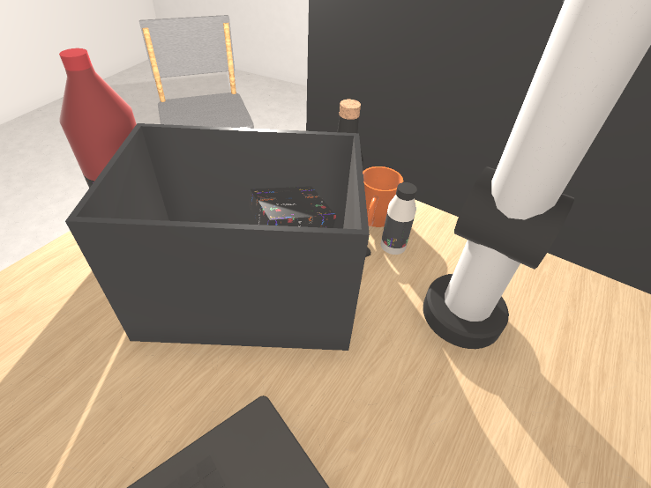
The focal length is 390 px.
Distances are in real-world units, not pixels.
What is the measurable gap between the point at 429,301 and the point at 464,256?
9.9 centimetres

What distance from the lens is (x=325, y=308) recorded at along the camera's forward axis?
1.565ft

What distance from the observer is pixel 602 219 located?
90.6cm

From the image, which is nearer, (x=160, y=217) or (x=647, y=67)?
(x=160, y=217)

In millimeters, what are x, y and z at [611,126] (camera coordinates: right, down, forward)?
(569, -234, 792)

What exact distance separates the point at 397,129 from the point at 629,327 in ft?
2.232

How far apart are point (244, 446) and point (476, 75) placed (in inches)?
33.49

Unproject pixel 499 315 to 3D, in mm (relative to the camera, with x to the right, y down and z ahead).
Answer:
(243, 100, 557)

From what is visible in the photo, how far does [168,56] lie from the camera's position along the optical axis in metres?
1.935

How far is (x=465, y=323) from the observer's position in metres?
0.544

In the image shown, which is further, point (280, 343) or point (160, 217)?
point (160, 217)

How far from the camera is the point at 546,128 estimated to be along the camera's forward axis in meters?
0.340

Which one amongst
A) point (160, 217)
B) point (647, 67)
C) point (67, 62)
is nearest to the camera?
point (67, 62)

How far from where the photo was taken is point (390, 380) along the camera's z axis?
0.518 metres

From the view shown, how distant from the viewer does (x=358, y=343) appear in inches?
21.80

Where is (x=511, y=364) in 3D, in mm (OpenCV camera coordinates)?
(252, 163, 544)

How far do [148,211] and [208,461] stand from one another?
334 mm

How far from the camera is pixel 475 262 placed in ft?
1.586

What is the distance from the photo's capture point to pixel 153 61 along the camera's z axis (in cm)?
191.1

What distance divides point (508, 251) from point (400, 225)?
0.215 metres

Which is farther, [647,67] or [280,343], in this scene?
[647,67]

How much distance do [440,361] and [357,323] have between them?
0.403ft

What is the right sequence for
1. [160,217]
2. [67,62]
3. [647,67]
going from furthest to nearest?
[647,67] → [160,217] → [67,62]
